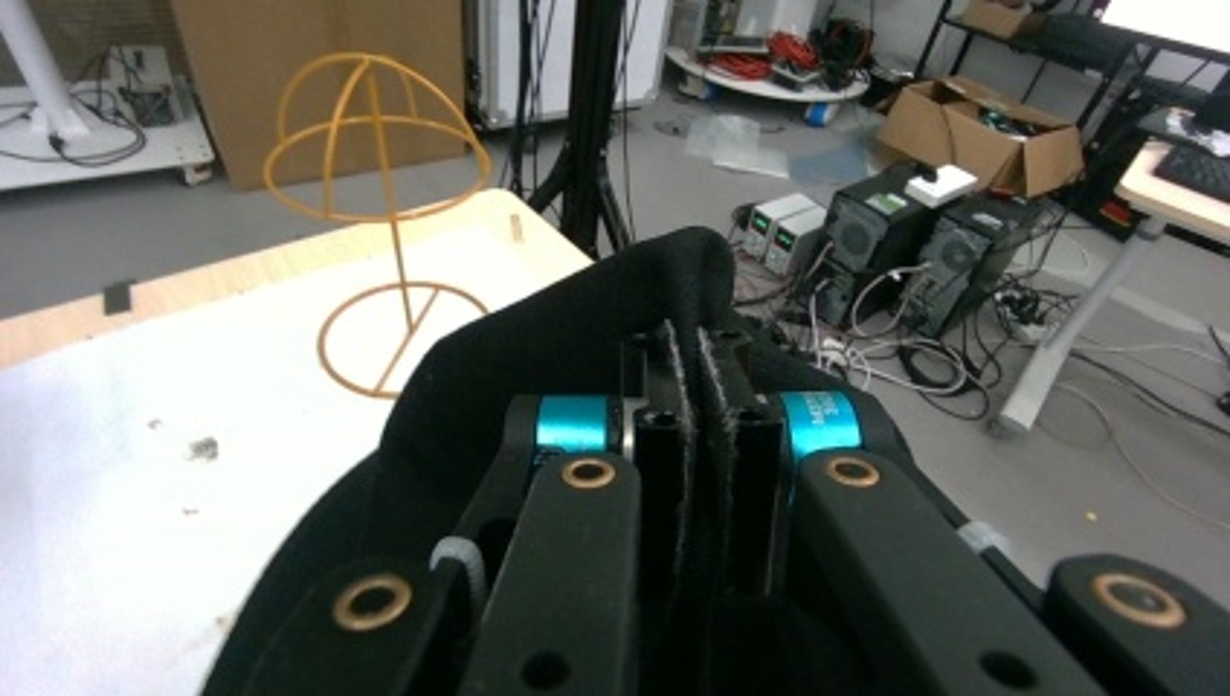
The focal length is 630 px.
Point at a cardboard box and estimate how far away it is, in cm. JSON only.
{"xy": [932, 129], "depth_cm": 236.0}
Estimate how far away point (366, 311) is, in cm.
61.2
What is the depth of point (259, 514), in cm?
44.5
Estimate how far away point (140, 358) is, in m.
0.537
